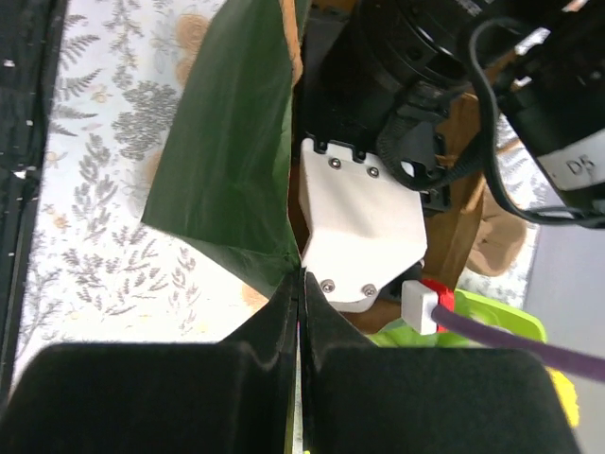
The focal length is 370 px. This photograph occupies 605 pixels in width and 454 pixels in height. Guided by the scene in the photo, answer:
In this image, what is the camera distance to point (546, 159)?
0.398 ft

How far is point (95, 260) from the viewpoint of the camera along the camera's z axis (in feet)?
1.242

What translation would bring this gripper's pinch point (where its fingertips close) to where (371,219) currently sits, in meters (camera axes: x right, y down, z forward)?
(0.032, -0.024, 0.014)

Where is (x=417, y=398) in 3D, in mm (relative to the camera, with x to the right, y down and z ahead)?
(10, 14, 31)

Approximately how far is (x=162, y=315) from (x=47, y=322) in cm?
10.9

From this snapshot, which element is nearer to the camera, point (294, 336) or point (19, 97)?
point (294, 336)

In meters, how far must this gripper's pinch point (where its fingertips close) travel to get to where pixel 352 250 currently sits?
0.025

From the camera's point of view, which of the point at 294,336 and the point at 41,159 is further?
the point at 41,159

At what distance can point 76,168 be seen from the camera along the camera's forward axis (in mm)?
361

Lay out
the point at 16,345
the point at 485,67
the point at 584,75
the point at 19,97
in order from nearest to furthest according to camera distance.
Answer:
the point at 584,75 < the point at 485,67 < the point at 19,97 < the point at 16,345

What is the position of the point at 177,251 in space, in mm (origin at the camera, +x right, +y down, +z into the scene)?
(-138, 22, 408)

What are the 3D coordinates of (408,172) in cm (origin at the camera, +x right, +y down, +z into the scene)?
(5.2, -2.9, 18.3)

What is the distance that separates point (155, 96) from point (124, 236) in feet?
0.485

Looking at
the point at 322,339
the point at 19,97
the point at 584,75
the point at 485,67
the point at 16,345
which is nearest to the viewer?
the point at 322,339

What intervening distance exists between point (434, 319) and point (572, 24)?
0.115 meters

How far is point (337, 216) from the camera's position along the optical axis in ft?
0.518

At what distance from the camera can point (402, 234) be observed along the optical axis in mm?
163

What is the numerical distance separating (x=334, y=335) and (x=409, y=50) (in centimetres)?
10.7

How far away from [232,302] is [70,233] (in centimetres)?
18.4

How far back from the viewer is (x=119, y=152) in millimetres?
373

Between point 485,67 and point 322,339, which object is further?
point 485,67

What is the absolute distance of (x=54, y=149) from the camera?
0.352 m

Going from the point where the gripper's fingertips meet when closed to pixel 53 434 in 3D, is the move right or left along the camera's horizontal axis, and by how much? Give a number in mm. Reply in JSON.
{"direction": "left", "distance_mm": 19}

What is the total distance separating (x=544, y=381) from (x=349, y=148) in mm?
152

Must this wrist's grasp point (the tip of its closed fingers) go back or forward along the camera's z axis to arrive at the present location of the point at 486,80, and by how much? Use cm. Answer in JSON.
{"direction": "back", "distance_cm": 3.0}

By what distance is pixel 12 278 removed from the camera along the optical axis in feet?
1.162

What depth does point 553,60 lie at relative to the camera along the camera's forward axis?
0.360 feet
